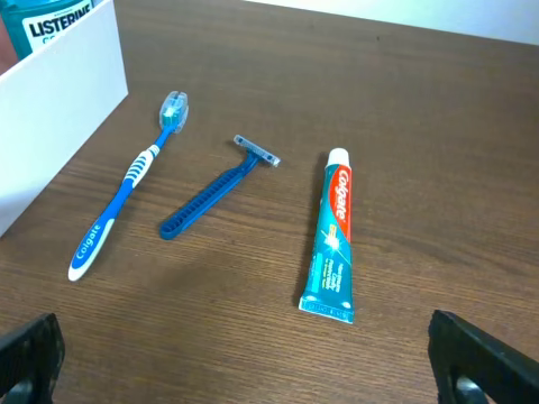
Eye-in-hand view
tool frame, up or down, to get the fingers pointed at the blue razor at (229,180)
Down.
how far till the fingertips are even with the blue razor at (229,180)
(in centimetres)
Approximately 20 cm.
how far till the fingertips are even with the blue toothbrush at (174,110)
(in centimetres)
Approximately 26 cm.
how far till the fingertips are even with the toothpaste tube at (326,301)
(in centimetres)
Approximately 11 cm.
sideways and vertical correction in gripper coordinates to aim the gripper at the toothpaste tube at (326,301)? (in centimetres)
6 cm right / 8 cm down.
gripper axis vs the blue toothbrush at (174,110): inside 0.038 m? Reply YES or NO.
NO.
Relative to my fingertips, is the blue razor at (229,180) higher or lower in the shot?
Higher.
